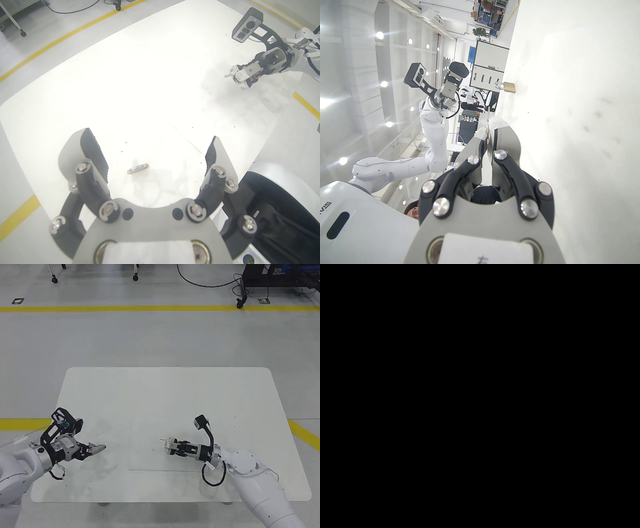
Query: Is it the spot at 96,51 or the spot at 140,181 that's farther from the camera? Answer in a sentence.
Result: The spot at 96,51 is further.
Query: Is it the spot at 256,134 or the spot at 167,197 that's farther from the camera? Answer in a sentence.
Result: The spot at 256,134 is further.
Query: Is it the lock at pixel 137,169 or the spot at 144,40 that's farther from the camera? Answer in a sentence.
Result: The spot at 144,40 is further.
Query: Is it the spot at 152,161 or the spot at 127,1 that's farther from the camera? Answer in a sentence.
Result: The spot at 127,1 is further.
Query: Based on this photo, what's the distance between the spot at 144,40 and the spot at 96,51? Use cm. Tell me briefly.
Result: Just about 16.9 centimeters.
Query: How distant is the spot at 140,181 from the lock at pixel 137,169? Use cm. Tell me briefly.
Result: About 3.6 centimeters apart.
